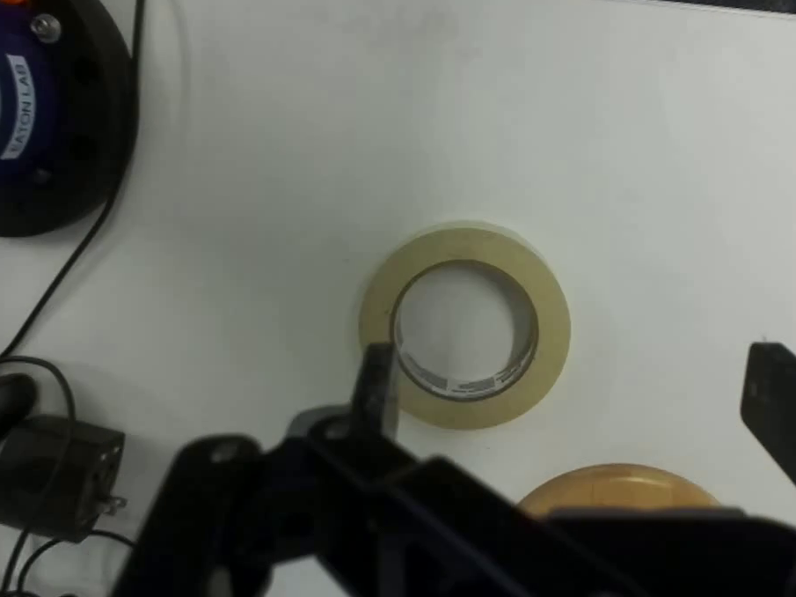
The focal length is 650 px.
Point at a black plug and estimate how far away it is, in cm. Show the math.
Location: (57, 473)
Opposite edges: (41, 535), (65, 418)
Span in pixels = sqrt((65 - 41)^2 + (535 - 418)^2) = 119 px
Actual span: about 6.7 cm
Depth = focal length * actual span / span in pixels = 650 * 6.7 / 119 = 36.6 cm
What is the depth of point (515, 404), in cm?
37.2
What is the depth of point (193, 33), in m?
0.35
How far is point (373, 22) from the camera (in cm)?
34.4
